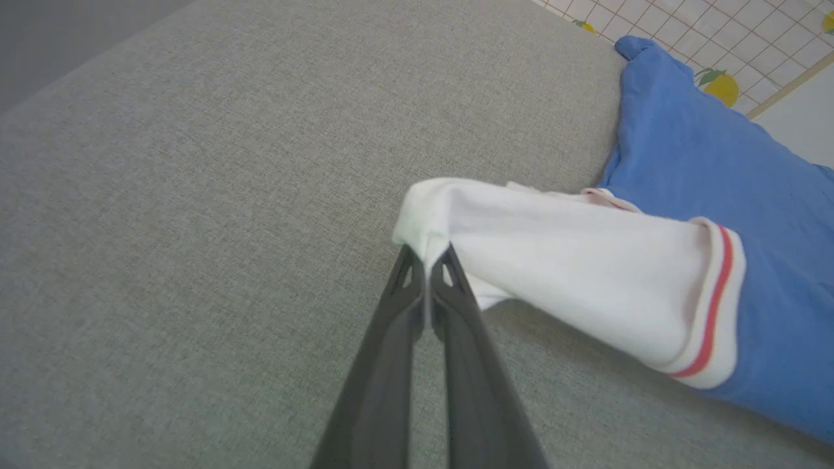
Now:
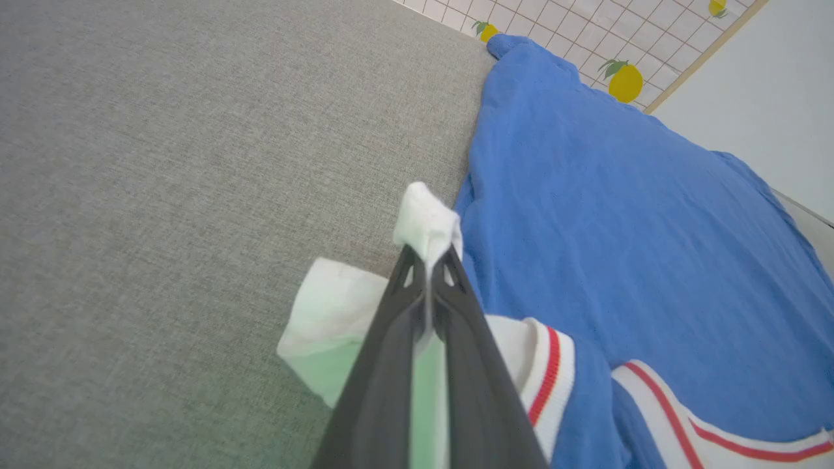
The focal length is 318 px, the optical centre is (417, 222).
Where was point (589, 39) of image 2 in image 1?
[688, 45]
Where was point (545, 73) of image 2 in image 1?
[671, 74]
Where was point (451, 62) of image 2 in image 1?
[592, 57]
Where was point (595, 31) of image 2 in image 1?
[695, 38]
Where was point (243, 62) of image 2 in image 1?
[444, 44]
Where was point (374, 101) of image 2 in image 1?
[541, 84]
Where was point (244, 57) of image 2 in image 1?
[444, 40]
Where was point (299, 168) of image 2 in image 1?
[498, 128]
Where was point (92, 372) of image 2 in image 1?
[392, 242]
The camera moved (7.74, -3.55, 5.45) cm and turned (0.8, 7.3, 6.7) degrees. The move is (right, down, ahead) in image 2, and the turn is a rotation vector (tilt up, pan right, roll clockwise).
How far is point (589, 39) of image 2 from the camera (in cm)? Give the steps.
Same point in image 1: (688, 45)
Lens distortion: too large to triangulate
Estimated depth ≈ 68.7 cm
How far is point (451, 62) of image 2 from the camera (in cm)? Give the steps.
Same point in image 1: (592, 57)
Lens distortion: small
Corrected for the turn = (592, 57) rotated by (-0.8, -7.3, -6.7) degrees = (523, 56)
Parallax in x = 523 − 451 = 72 px
Pixels from centre = 523 − 417 = 106 px
Depth = (focal length × move right − pixels from centre × move ahead) ÷ parallax = (318 × 7.74 − 106 × 5.45) ÷ 72 = (2461.32 − 577.7) ÷ 72 = 1883.62 ÷ 72 = 26.2 cm
